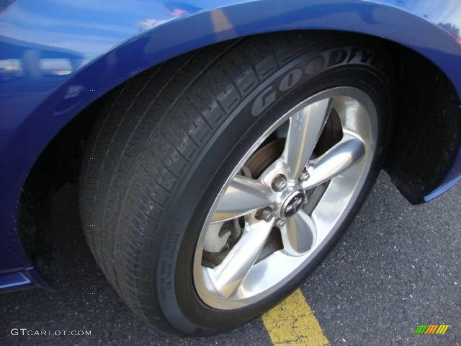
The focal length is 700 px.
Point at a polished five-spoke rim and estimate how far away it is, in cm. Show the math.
Location: (285, 201)
Edges: (206, 302), (366, 94)
Size in pixels = √((366 - 206)² + (302 - 94)²) = 262 px
Real size ≈ 52.5 cm
Distance from the camera = focal length · real size / size in pixels = 700 · 52.5 / 262 = 140.3 cm
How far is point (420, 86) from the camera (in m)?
1.377
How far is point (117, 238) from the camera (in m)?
1.205
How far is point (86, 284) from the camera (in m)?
1.561
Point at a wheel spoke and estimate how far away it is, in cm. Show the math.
Location: (304, 135)
Edges: (287, 176), (322, 99)
Size in pixels = √((322 - 287)² + (176 - 99)²) = 85 px
Real size ≈ 15.6 cm
Distance from the camera = focal length · real size / size in pixels = 700 · 15.6 / 85 = 128.5 cm
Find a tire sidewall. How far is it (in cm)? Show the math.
Location: (228, 157)
Edges: (161, 311), (350, 44)
Size in pixels = √((350 - 161)² + (311 - 44)²) = 327 px
Real size ≈ 54.9 cm
Distance from the camera = focal length · real size / size in pixels = 700 · 54.9 / 327 = 117.5 cm
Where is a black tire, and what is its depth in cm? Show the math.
Location: (195, 159)
Edges: (105, 272), (314, 34)
Size in pixels = √((314 - 105)² + (272 - 34)²) = 317 px
Real size ≈ 52.0 cm
Distance from the camera = focal length · real size / size in pixels = 700 · 52.0 / 317 = 114.8 cm
